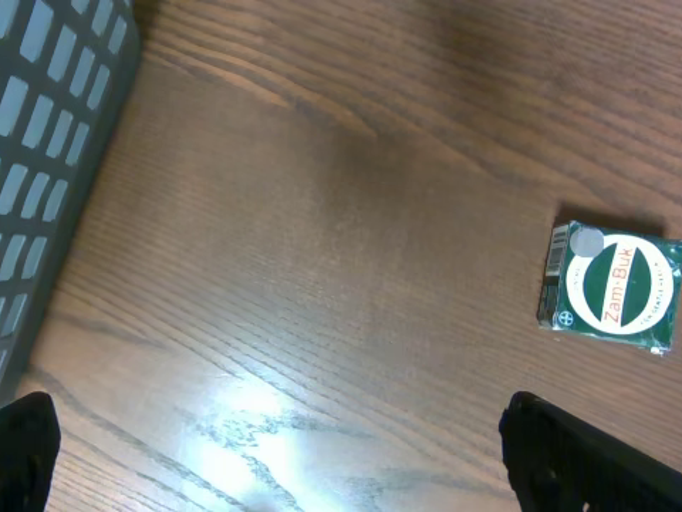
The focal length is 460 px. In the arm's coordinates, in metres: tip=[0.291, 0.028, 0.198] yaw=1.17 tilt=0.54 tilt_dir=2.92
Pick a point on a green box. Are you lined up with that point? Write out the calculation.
Green box: at (614, 269)
Going straight down, the gripper lands at: (306, 334)
Error right in the image ≈ 0.175 m
Error up in the image ≈ 0.041 m
Image right, in the arm's axes = (cos(yaw), sin(yaw)) = (cos(1.17), sin(1.17)) = (0.390, 0.921)
Image up, in the arm's axes = (-sin(yaw), cos(yaw)) = (-0.921, 0.390)
Move = error right * image right + error up * image up = 0.175 * (0.390, 0.921) + 0.041 * (-0.921, 0.390) = (0.030, 0.177) m
New position = tip + move = (0.291, 0.028) + (0.030, 0.177) = (0.321, 0.205) m
Distance to move = sqrt(0.030^2 + 0.177^2) = 0.180 m
Lined up (within 0.02 m)? 0.180 >= 0.02, so no
